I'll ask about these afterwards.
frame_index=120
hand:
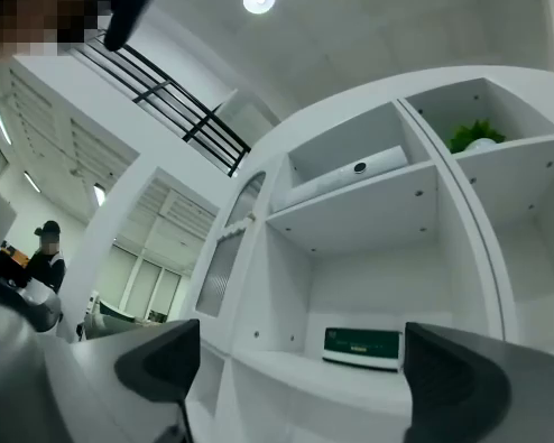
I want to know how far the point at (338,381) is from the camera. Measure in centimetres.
15.6
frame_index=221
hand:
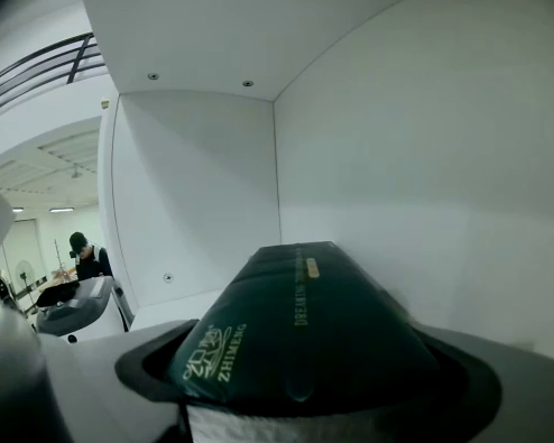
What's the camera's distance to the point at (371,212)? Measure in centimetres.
12.8
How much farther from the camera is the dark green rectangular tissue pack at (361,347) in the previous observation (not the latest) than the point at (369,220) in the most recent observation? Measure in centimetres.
10.8
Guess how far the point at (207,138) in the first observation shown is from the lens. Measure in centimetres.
228.7
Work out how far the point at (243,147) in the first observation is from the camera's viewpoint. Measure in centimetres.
264.3
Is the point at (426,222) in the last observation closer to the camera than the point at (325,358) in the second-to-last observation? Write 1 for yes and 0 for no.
1
